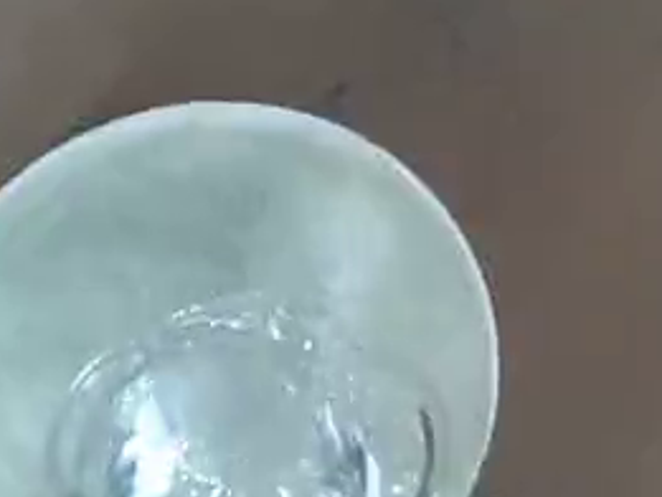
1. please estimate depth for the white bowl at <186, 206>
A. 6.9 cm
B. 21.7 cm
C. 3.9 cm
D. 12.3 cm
B
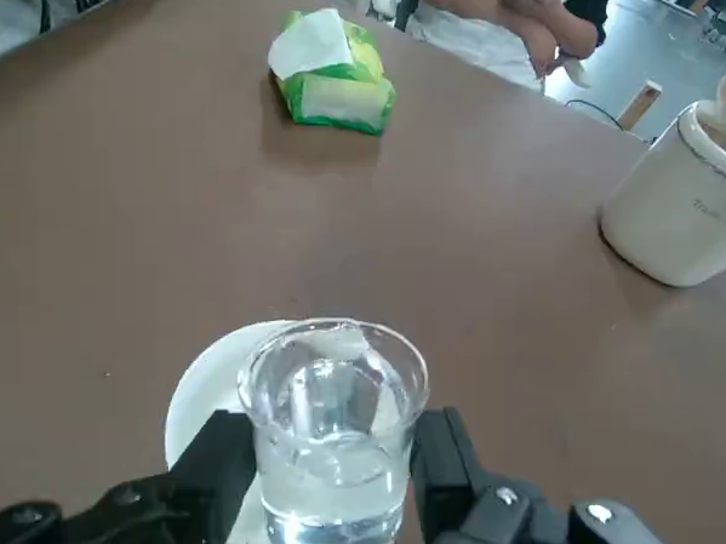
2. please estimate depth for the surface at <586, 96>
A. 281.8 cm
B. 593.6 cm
A
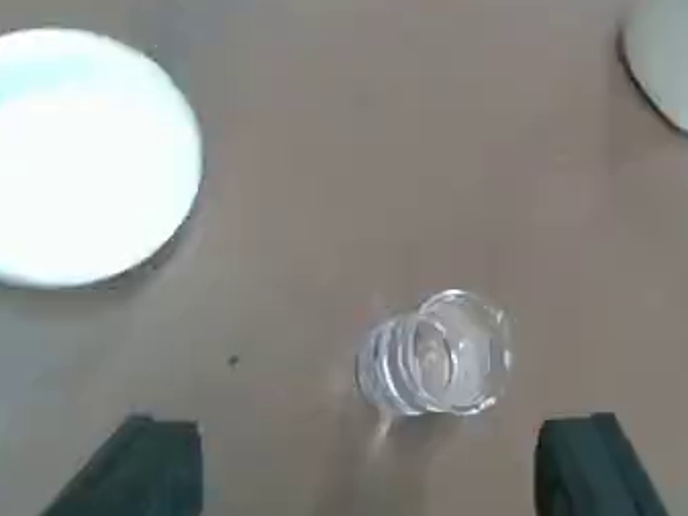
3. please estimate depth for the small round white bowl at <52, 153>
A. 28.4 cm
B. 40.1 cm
B
